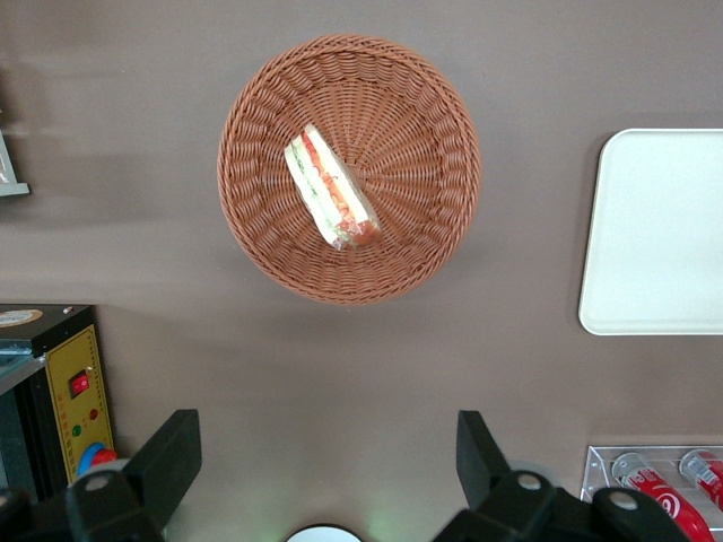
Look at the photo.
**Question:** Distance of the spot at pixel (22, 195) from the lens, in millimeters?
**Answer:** 542 millimeters.

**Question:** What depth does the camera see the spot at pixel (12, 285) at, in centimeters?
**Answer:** 57.3 centimeters.

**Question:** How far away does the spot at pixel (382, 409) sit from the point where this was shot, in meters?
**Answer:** 0.626 meters.

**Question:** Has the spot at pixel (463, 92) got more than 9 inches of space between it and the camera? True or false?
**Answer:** True.

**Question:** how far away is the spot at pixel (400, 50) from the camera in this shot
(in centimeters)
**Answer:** 45.0 centimeters.

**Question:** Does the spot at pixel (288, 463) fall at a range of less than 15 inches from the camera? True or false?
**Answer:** False.

